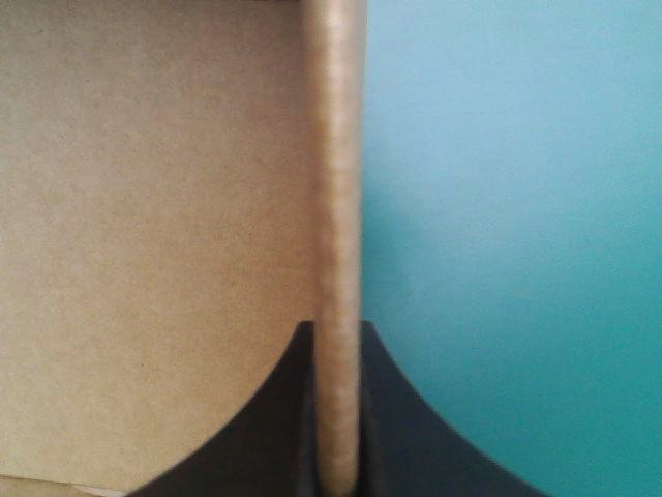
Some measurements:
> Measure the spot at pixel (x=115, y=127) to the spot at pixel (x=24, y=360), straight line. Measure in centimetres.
9.2 centimetres.
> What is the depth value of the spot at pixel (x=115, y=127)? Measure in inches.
5.8 inches.
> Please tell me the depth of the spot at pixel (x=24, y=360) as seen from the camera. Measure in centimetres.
17.8 centimetres.
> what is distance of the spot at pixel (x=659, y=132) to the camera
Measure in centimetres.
21.6 centimetres.
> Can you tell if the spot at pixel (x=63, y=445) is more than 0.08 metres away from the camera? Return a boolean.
True
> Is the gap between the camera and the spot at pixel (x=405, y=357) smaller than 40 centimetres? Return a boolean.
True
